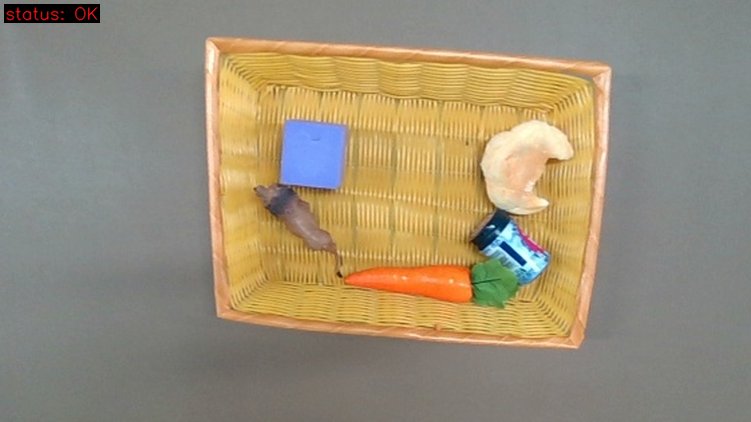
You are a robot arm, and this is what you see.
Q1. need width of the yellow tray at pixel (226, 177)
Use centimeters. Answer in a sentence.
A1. That'd be about 28.3 centimeters.

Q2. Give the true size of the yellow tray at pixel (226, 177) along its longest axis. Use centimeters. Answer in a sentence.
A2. That's around 39.7 centimeters.

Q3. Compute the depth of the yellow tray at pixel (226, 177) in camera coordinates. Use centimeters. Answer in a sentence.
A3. It's about 53.0 centimeters away.

